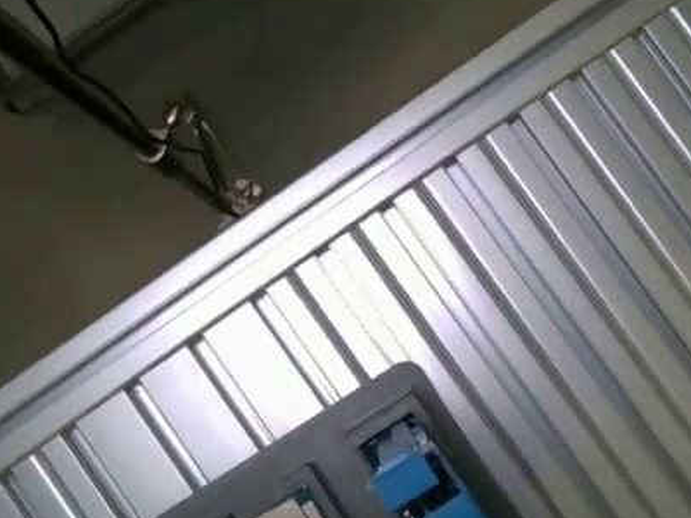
Pixel (94, 61) appears at a camera distance of 125 centimeters.
The z-distance from the camera to pixel (59, 448) is 34 centimeters.
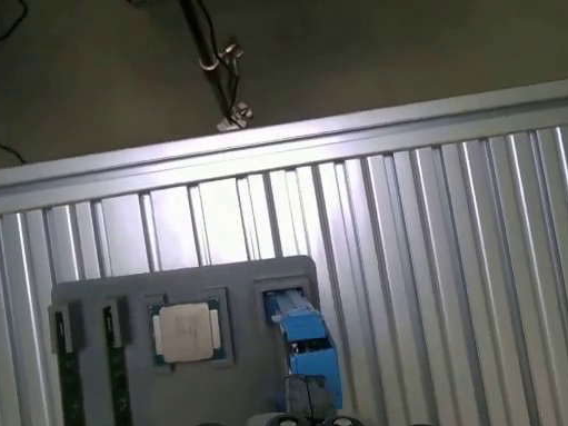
Pixel (338, 10) appears at a camera distance of 121 centimeters.
The z-distance from the camera to pixel (355, 35) is 120 centimeters.
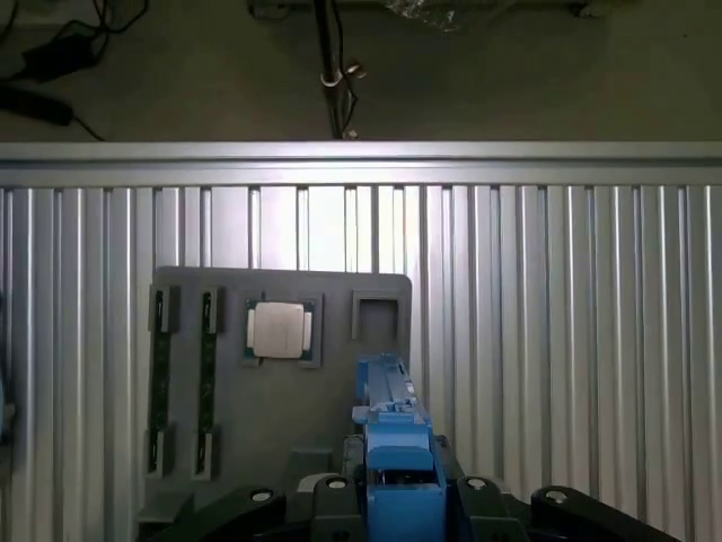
Pixel (508, 44) appears at a camera distance of 121 centimeters.
The z-distance from the camera to pixel (589, 297) is 37 centimeters.
